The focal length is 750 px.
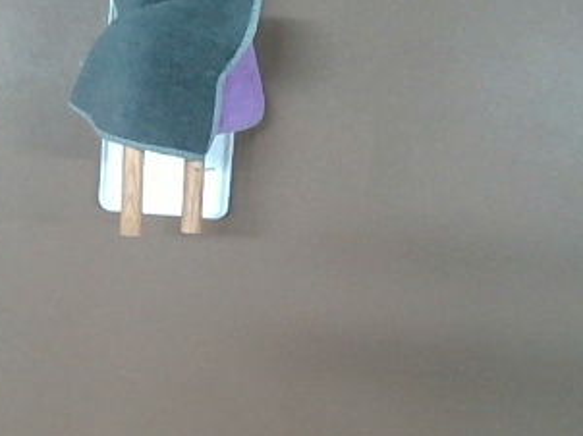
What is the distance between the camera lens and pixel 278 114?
1.996 ft

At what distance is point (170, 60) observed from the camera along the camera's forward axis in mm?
472

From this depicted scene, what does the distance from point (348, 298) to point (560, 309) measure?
0.571 ft

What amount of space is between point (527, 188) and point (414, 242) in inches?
3.91

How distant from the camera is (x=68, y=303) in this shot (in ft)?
2.004

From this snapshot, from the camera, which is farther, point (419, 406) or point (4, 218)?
point (419, 406)

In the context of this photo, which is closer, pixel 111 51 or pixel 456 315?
pixel 111 51

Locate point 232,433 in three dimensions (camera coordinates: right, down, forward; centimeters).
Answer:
(-5.1, 18.5, 63.5)

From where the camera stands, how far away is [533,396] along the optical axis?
2.133 feet

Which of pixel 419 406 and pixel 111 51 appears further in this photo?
pixel 419 406

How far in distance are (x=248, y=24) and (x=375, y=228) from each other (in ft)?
0.706

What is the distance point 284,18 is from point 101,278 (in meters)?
0.258

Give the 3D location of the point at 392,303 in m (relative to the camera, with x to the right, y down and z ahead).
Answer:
(0.082, 0.072, 0.633)

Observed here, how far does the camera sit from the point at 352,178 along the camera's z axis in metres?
0.619

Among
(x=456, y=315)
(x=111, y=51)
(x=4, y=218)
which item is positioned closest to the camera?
(x=111, y=51)

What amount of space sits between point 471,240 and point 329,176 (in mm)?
128

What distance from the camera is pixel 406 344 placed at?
0.637 metres

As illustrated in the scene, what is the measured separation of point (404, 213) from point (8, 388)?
366mm

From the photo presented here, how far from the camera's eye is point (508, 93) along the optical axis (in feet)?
2.037

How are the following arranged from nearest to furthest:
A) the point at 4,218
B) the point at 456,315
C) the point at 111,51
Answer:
the point at 111,51 → the point at 4,218 → the point at 456,315

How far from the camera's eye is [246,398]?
63.2 cm

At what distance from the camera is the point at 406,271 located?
2.068 ft

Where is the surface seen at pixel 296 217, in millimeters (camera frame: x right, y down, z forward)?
(2, 0, 619)
